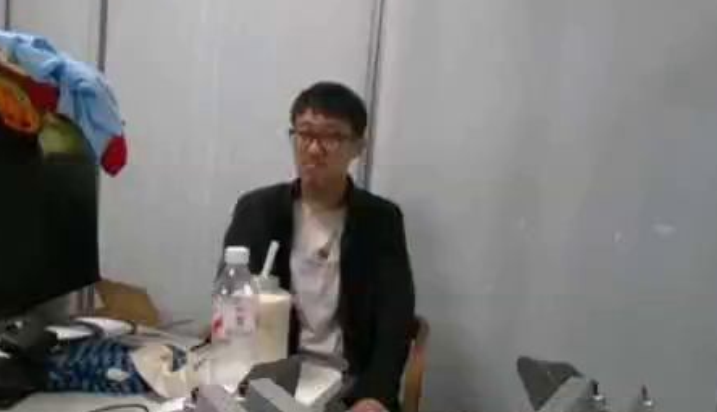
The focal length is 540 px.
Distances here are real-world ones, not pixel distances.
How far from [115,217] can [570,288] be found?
1902 mm

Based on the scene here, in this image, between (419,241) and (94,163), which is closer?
(94,163)

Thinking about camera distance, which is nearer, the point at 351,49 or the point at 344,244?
the point at 344,244

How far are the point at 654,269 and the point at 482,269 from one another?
54.2cm

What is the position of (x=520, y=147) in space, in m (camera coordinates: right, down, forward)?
(0.547, -0.194, 1.783)

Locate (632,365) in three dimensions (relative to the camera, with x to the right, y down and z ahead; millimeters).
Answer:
(878, 512, 1640)

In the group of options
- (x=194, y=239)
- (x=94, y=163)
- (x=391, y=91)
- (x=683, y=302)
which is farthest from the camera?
(x=194, y=239)

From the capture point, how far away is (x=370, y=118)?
6.490ft

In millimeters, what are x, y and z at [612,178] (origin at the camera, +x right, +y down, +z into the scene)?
(817, -88, 1680)

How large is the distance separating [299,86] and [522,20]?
839mm

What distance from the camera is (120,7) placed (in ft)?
7.839

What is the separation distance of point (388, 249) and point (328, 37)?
1.231 m

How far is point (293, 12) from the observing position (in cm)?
209.4

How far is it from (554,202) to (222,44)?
143.1 cm

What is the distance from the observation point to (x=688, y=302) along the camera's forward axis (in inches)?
62.59

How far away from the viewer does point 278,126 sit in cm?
210.6

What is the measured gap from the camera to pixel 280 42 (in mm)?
2111

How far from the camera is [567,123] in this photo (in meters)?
1.735

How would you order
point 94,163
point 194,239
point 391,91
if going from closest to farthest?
point 94,163 → point 391,91 → point 194,239

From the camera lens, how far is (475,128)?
6.033ft

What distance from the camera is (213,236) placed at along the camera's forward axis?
2.201m

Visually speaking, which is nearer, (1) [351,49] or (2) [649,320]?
(2) [649,320]

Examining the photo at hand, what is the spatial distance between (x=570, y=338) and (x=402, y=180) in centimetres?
78.6
